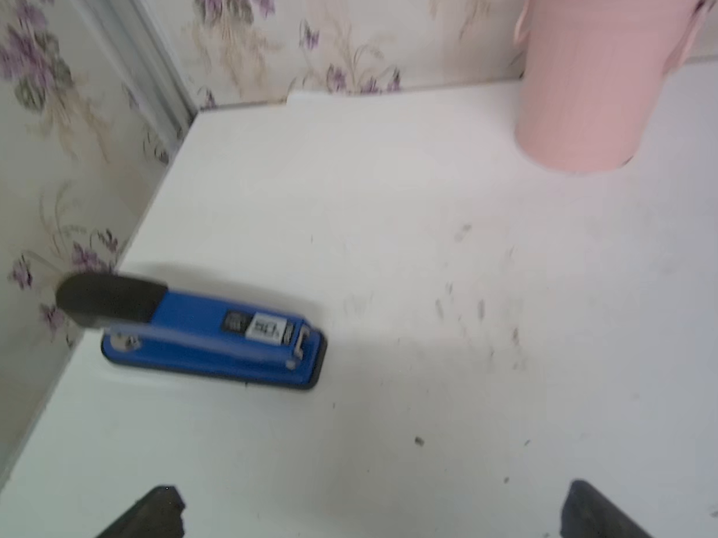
Query: how much further forward from fingertips to the blue stapler at (208,334)
Roughly is fine.
Result: Approximately 0.11 meters.
Query: How far must the arm move sideways so the gripper is aligned with the blue stapler at (208,334)? Roughly is fine.
Result: About 0.09 meters left, I think.
